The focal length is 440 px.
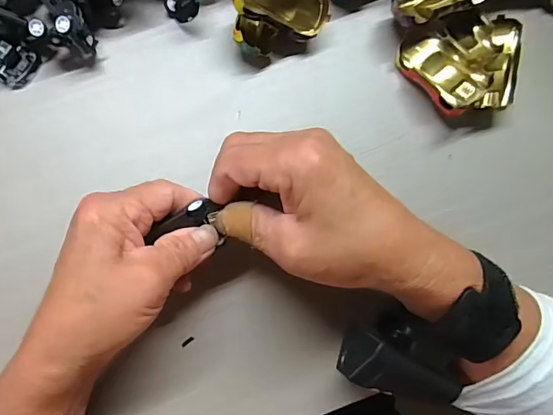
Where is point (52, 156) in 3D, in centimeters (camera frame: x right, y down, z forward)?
(-14.5, -3.3, 27.6)

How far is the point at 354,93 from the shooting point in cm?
32.3

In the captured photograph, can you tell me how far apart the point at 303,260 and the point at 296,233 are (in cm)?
1.4

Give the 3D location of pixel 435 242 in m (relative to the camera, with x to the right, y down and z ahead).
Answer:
(0.077, 0.018, 0.225)

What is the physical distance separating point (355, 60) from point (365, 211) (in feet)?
0.52

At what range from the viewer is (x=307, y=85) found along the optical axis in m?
0.32

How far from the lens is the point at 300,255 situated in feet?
0.69

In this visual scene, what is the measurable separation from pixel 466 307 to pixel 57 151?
25.5 centimetres

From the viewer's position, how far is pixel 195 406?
268 millimetres

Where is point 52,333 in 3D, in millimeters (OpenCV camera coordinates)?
(-105, 59, 193)

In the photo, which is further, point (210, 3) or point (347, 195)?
point (210, 3)

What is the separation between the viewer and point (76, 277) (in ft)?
0.64

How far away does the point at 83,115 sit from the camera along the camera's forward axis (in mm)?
287

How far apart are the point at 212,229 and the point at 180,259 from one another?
0.03 meters

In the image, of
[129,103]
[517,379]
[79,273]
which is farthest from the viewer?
[129,103]

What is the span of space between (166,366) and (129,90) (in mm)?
184

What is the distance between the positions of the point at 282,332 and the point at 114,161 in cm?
15.8

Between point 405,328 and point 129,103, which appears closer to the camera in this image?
point 405,328

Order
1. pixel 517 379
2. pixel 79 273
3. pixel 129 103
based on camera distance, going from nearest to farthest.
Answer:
pixel 79 273 → pixel 517 379 → pixel 129 103

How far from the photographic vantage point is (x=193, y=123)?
30.4cm

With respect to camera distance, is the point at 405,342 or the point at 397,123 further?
the point at 397,123

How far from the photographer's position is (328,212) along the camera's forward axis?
8.07 inches

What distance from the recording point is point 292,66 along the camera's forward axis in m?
0.32
